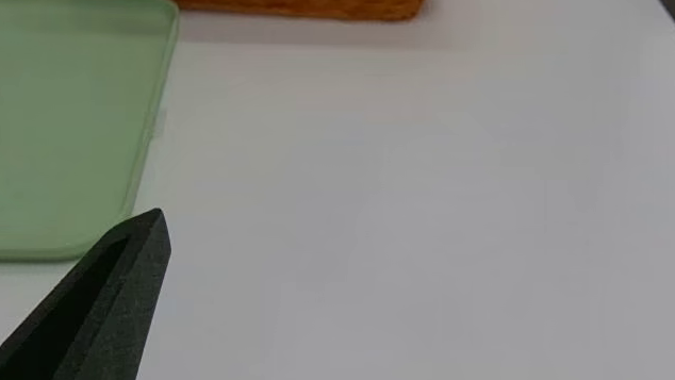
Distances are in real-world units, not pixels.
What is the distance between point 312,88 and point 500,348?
0.761 ft

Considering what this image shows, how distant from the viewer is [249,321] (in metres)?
0.327

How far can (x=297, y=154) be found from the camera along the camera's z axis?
42.3 centimetres

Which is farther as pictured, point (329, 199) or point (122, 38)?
point (122, 38)

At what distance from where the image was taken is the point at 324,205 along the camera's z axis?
1.283 feet

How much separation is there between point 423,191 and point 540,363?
0.129 metres

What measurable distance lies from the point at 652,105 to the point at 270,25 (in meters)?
0.285

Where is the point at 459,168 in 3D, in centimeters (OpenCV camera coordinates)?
(7.5, -1.2, 42.2)

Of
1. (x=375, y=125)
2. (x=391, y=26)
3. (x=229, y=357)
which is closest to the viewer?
(x=229, y=357)

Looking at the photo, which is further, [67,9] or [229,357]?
[67,9]

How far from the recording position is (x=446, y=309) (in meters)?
0.338

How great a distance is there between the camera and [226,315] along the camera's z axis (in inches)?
12.95

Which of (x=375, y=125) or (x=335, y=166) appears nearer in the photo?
(x=335, y=166)

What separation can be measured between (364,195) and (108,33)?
0.239m

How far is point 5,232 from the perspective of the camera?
362 millimetres

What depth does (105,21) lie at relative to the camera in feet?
1.719

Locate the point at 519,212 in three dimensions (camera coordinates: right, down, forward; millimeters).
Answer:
(105, 13, 394)

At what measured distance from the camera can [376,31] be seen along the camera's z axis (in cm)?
54.2

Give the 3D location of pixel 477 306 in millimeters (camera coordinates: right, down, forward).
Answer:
(70, 58, 340)

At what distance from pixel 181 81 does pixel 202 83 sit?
0.047 feet

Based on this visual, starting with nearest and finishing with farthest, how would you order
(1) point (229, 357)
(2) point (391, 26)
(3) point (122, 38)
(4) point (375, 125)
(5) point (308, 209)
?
1. (1) point (229, 357)
2. (5) point (308, 209)
3. (4) point (375, 125)
4. (3) point (122, 38)
5. (2) point (391, 26)

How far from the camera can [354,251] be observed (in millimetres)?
365

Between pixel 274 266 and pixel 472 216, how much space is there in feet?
0.383
